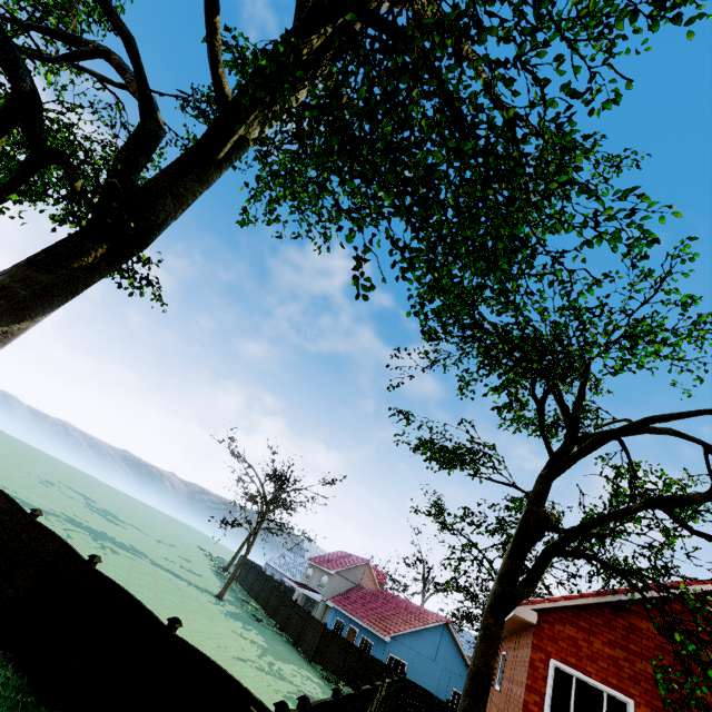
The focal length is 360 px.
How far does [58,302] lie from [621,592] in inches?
611

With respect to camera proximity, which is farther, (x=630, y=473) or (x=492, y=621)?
(x=630, y=473)

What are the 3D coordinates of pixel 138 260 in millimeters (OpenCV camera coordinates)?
(-3706, -1621, 6066)

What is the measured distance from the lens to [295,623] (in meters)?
30.5

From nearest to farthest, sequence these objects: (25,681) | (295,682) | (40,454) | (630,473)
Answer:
(25,681) < (630,473) < (295,682) < (40,454)

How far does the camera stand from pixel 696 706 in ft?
27.6

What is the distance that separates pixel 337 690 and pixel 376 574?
1682 inches

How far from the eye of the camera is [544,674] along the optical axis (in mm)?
10133

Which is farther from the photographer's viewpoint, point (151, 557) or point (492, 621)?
point (151, 557)

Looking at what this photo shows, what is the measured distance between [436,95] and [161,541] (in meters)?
57.6

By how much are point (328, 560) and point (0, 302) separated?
53231mm

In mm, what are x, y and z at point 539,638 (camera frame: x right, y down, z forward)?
(5474, 8436, 10648)

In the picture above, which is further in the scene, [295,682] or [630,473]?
[295,682]

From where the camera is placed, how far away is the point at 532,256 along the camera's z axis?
8.05 meters

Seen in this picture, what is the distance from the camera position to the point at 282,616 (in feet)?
108

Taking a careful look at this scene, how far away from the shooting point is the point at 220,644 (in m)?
18.8

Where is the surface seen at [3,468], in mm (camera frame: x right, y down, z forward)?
(-34184, 10963, 34562)

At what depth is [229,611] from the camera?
28031 mm

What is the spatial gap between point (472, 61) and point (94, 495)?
230 ft

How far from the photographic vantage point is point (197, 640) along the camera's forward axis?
17.4 metres

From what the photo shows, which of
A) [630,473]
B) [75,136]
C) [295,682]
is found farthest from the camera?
[75,136]

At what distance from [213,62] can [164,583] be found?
29.9 m

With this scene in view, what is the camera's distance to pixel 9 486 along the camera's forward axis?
2775 cm
